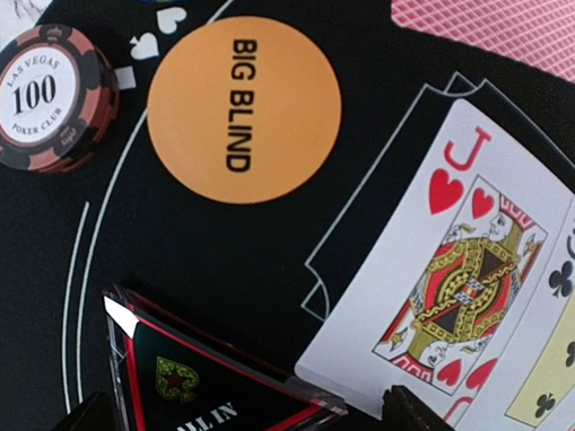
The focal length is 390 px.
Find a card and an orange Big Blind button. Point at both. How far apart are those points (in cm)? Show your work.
Card: pixel (428, 313), depth ≈ 9.5 cm
Orange Big Blind button: pixel (245, 102), depth ≈ 9.3 cm
Offset across the image ≈ 7.3 cm
Depth offset = 9.5 − 9.3 = 0.2 cm
Distance = √(offset across the image² + depth offset²) = √(7.3² + 0.2²) = 7.3 cm
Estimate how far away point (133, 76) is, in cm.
9.9
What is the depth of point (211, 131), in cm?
9.4
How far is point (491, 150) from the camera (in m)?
0.092
